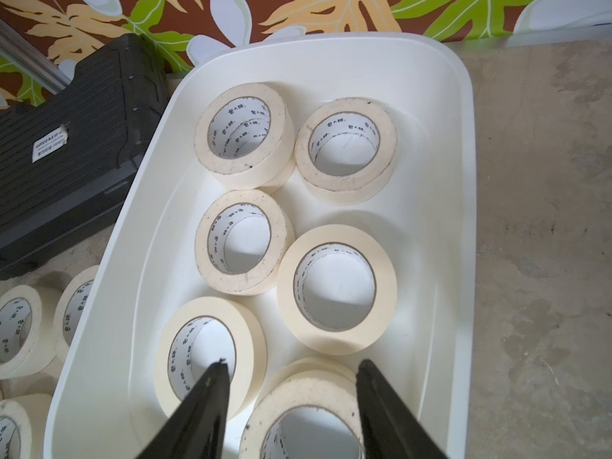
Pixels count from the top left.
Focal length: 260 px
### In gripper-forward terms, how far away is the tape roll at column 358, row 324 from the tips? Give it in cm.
Roughly 11.3 centimeters.

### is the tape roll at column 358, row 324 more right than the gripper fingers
yes

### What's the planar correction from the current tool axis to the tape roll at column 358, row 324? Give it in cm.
6.2 centimeters to the right, then 9.0 centimeters down.

